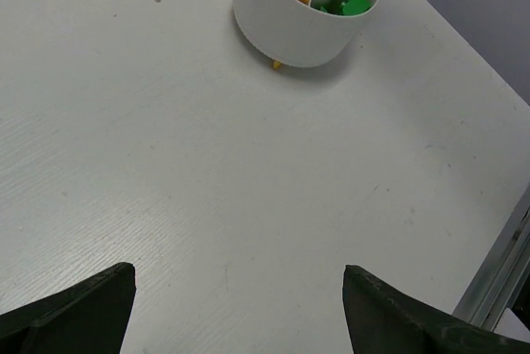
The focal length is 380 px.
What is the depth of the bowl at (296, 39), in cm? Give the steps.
Physical size ≈ 12.7 cm
Opposite edges: (241, 31), (357, 31)
Apparent size = 357 - 241 = 116 px
Distance from the camera = focal length · physical size / apparent size = 380 · 12.7 / 116 = 41.6 cm
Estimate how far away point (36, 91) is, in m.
0.344
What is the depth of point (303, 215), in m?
0.392
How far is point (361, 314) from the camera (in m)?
0.122
